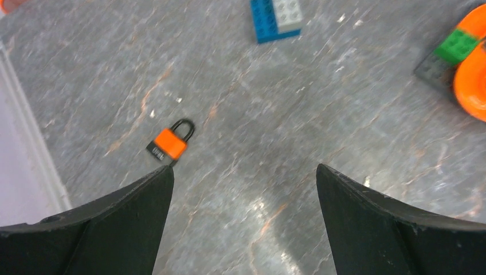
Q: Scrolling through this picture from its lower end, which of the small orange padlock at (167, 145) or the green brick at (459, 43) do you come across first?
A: the small orange padlock
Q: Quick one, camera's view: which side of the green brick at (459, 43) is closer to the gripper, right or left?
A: left
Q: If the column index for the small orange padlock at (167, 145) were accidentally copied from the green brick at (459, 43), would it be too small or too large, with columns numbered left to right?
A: too large
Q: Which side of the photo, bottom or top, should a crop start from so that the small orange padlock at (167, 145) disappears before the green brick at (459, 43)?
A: bottom
